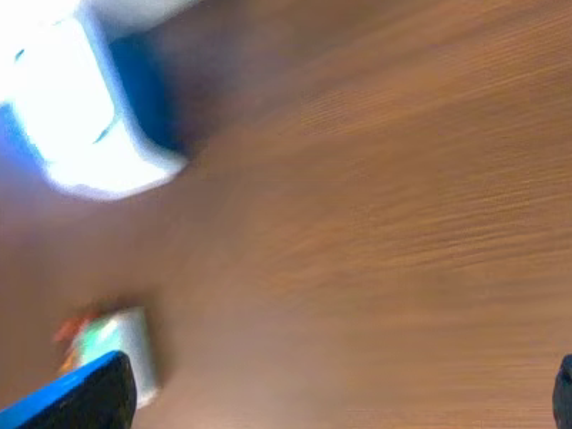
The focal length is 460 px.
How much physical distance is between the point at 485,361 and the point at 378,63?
0.208 metres

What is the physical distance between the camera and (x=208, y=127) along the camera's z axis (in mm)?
393

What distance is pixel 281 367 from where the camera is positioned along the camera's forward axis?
351 mm

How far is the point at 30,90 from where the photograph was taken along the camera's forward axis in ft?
1.261

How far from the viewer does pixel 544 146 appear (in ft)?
0.843

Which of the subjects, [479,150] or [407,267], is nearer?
[479,150]

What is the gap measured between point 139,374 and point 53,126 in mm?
214

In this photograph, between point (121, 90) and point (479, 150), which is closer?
point (479, 150)

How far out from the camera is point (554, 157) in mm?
254

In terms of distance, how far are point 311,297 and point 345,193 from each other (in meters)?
0.080

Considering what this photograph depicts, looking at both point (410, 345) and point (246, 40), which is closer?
point (410, 345)

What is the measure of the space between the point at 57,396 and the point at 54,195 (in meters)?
0.467

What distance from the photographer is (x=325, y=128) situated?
1.099ft

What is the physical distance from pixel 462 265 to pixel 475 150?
73mm

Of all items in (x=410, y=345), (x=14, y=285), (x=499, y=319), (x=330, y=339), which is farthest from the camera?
(x=14, y=285)

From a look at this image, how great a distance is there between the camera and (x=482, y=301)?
0.274 metres

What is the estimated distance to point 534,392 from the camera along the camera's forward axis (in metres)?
0.257

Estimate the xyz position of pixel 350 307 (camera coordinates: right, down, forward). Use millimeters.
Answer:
(46, 65, 322)

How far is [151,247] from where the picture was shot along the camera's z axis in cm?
42.5

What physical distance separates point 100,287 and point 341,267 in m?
0.252

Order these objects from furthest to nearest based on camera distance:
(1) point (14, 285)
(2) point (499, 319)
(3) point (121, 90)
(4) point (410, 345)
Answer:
1. (1) point (14, 285)
2. (3) point (121, 90)
3. (4) point (410, 345)
4. (2) point (499, 319)

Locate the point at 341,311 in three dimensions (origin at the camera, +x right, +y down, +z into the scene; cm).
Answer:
(4.0, 6.8, 32.6)

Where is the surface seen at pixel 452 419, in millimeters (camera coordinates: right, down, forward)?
(106, 130, 283)
